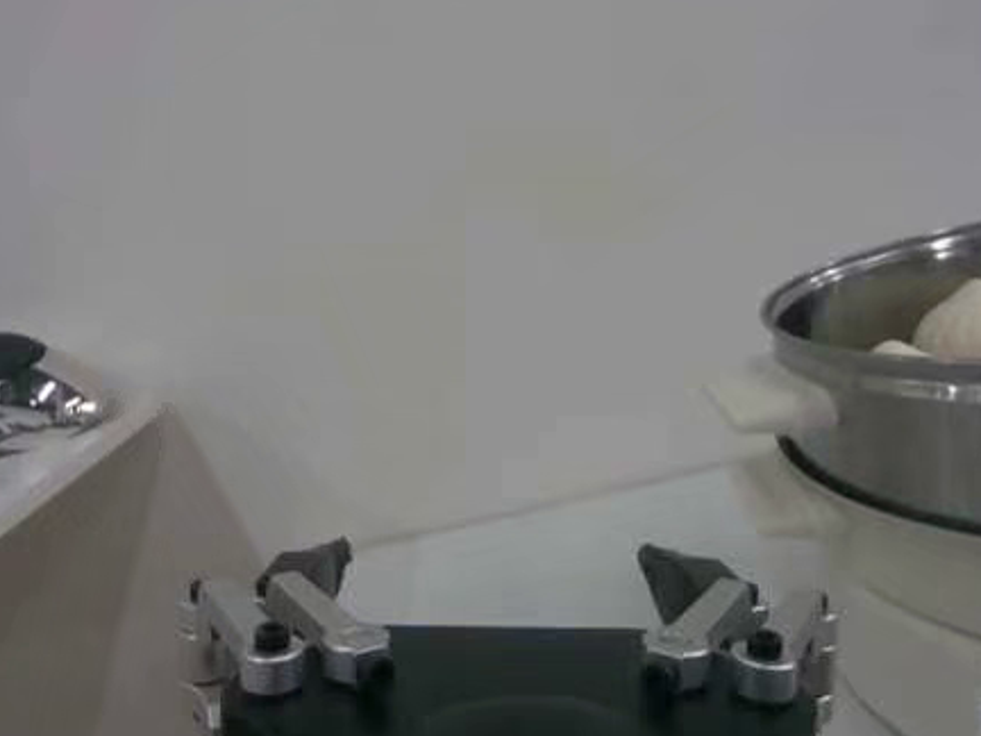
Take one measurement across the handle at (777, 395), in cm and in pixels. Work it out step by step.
True size ≈ 6.2 cm
Edge pixels: (707, 395), (829, 395)
Apparent size = 829 − 707 = 122 px
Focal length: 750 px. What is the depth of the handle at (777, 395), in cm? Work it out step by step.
Depth = focal length × true size ÷ apparent size = 750 × 6.2 ÷ 122 = 38.1 cm
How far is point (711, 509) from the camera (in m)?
0.66
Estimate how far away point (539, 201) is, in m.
0.67
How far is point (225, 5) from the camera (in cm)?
63.6
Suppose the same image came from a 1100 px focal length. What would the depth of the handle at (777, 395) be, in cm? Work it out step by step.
Depth = focal length × true size ÷ apparent size = 1100 × 6.2 ÷ 122 = 55.9 cm
